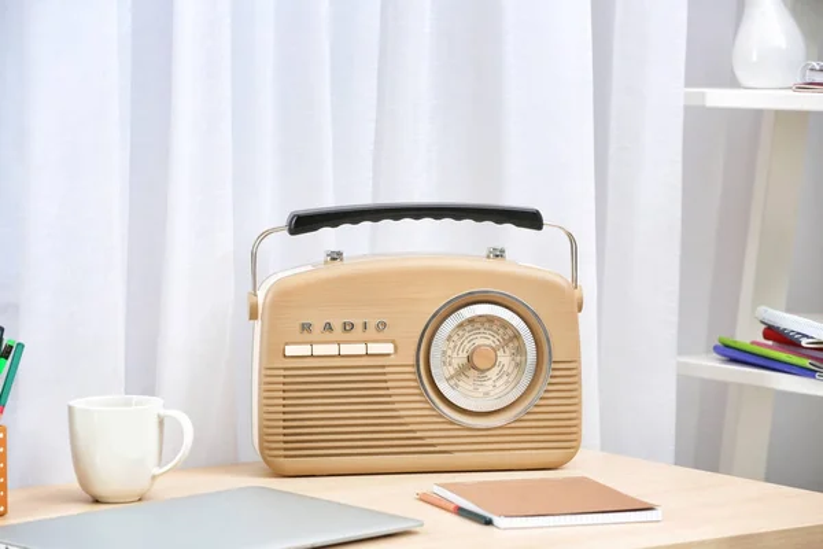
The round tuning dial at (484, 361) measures 12 cm across.
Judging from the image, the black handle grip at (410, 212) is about 22 cm long.
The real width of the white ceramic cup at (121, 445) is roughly 10 cm.
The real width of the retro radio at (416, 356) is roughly 28 cm.
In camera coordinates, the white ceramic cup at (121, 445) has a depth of 155 cm.
